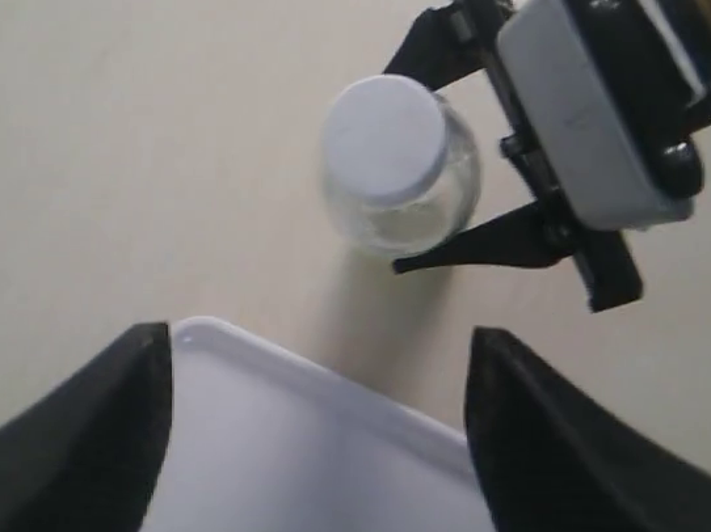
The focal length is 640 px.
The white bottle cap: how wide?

1.5 inches.

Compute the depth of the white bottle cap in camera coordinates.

7.6 inches.

